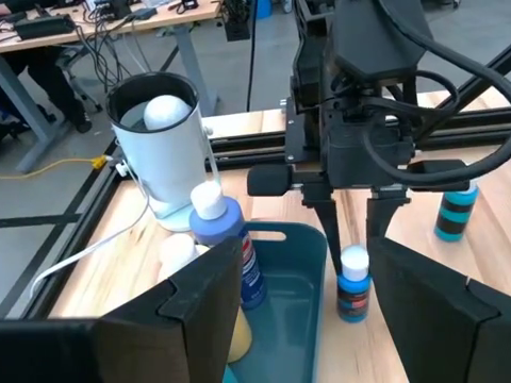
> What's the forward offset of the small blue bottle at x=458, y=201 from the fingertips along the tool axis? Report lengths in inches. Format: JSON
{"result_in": 10.2}
